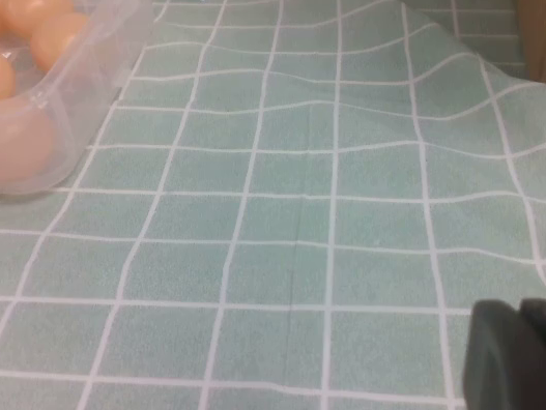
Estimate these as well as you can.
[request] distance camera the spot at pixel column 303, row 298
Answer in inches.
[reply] About 10.7 in
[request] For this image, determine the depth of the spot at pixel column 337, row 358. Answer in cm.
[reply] About 24.8 cm
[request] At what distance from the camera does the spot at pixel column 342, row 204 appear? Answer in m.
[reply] About 0.315 m
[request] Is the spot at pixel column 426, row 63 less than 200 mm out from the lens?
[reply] No
